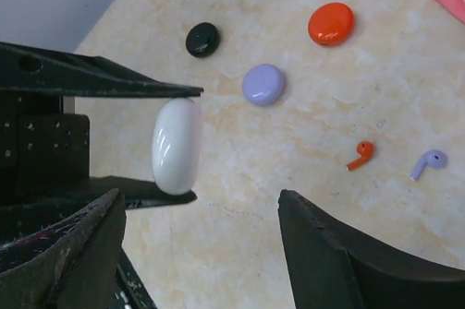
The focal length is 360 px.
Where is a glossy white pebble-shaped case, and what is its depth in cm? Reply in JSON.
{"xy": [179, 125], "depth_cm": 16.6}
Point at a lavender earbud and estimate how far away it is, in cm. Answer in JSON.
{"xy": [434, 158], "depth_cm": 30.6}
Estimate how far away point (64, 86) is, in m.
0.160
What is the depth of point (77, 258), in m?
0.091
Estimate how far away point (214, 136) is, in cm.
44.2
